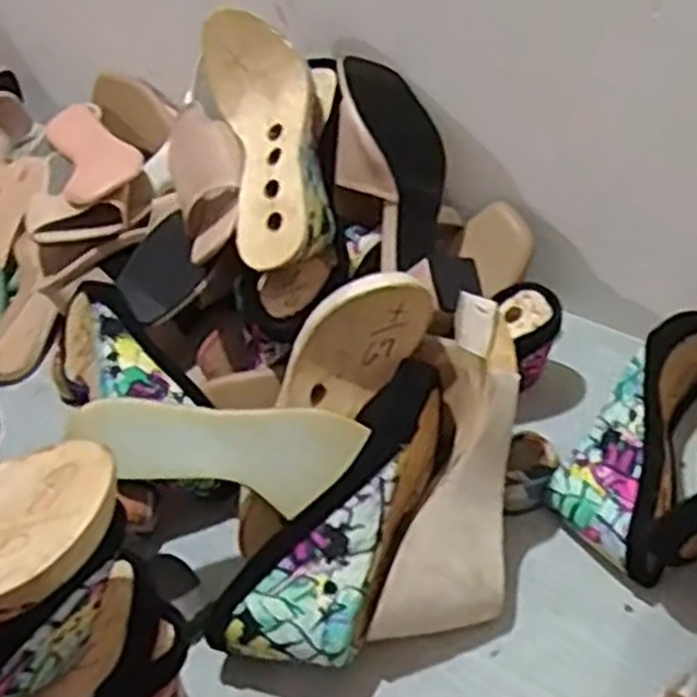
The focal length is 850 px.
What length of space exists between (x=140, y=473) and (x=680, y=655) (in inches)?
14.36

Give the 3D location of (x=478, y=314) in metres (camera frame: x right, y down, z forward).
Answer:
(0.088, -0.023, 0.571)

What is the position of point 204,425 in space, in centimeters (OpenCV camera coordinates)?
(-9.3, 4.9, 55.0)

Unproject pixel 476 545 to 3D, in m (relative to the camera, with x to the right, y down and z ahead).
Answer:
(0.085, 0.131, 0.564)

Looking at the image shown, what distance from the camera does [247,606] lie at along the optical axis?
547 millimetres

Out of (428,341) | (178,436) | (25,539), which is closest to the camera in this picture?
(25,539)

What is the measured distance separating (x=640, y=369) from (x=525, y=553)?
0.163 meters

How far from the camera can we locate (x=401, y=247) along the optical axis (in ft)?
2.281

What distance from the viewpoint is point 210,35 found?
2.260ft

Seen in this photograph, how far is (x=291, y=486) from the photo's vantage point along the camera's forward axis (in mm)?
606

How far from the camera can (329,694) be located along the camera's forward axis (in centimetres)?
55.7

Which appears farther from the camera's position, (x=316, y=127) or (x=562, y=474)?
(x=316, y=127)

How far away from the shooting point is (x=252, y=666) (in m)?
0.577

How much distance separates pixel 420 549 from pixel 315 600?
0.075m

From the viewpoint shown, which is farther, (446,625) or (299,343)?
(299,343)

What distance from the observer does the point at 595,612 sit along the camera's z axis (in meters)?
0.573

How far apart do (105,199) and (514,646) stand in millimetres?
538

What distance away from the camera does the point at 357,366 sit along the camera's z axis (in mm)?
636

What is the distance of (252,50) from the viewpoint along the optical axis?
68.2 cm

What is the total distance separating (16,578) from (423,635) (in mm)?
280

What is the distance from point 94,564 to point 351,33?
51.5 cm

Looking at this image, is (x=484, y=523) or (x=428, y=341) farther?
(x=428, y=341)

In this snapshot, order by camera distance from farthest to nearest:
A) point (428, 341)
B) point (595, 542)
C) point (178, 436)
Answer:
point (428, 341) > point (595, 542) > point (178, 436)
